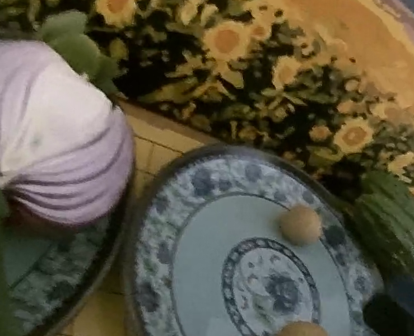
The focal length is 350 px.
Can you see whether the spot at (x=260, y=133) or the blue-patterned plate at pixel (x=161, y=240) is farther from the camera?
The spot at (x=260, y=133).
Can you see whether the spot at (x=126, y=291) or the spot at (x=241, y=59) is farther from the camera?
The spot at (x=241, y=59).
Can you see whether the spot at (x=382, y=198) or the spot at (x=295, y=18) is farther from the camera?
The spot at (x=382, y=198).
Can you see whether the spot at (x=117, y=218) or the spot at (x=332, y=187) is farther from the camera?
The spot at (x=332, y=187).
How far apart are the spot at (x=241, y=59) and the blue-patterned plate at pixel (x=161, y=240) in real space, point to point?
10.7 centimetres.
